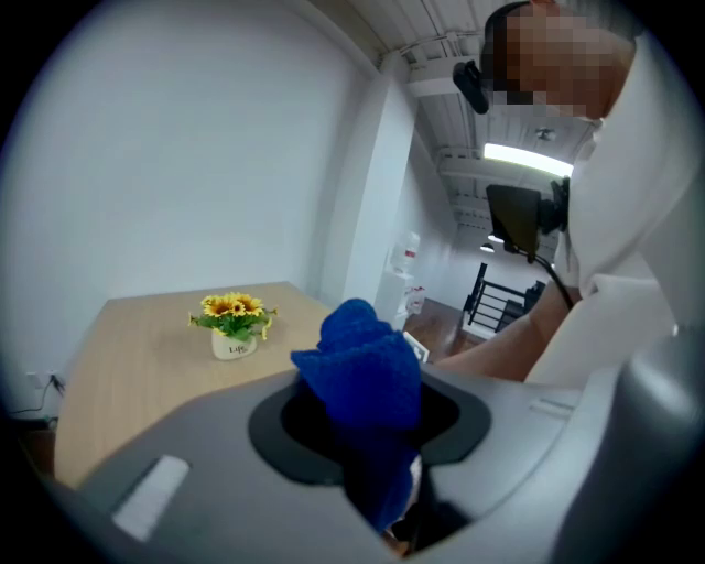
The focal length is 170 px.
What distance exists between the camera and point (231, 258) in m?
0.736

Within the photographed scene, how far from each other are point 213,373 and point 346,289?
92.2 centimetres

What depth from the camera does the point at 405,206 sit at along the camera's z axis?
1.919 m

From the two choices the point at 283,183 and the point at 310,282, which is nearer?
the point at 283,183

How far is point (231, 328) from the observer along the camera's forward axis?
346 mm

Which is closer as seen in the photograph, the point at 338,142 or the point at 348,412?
the point at 348,412

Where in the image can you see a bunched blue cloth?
(359, 367)

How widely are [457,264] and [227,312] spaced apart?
4792mm

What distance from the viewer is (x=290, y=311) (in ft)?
2.351

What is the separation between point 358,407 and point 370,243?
3.928 feet

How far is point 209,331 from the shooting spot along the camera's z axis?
42.4cm

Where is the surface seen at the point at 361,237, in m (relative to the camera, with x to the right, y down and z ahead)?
(0.042, -0.280, 1.120)

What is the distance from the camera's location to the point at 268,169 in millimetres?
722

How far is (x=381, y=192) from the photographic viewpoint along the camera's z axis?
1.135 metres

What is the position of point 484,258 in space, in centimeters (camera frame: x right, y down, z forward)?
(328.5, -50.7, 363.2)

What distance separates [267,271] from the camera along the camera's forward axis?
0.919 meters

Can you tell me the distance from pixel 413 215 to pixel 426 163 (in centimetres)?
86.9

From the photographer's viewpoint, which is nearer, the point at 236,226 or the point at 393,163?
the point at 236,226
